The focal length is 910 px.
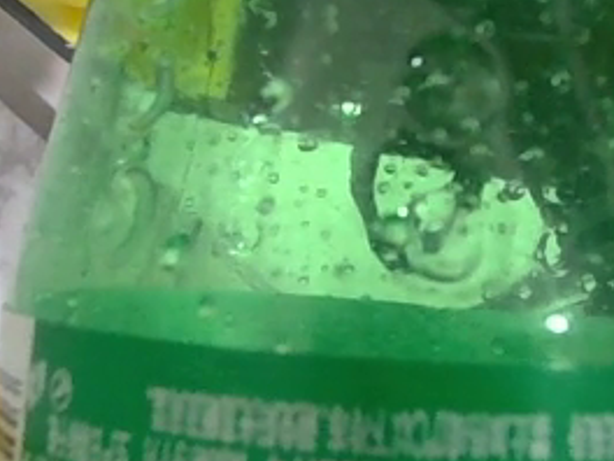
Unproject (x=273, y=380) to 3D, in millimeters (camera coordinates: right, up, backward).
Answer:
(-2, -7, -46)

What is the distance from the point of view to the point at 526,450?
0.148 ft

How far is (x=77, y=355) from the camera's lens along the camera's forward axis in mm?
52

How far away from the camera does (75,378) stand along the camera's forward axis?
52 millimetres

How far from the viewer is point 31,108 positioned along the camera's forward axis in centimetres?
70.1

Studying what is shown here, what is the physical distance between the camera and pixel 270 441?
1.80 inches

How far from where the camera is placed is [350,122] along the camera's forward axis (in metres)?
0.049

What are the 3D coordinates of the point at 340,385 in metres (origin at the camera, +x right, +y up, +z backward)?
(0.002, -0.007, -0.045)

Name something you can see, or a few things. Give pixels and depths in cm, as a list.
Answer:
- green bottle [410,147]: 4.8 cm

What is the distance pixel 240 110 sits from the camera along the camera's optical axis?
50mm

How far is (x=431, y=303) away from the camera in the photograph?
46 millimetres

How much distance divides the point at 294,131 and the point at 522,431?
19 mm
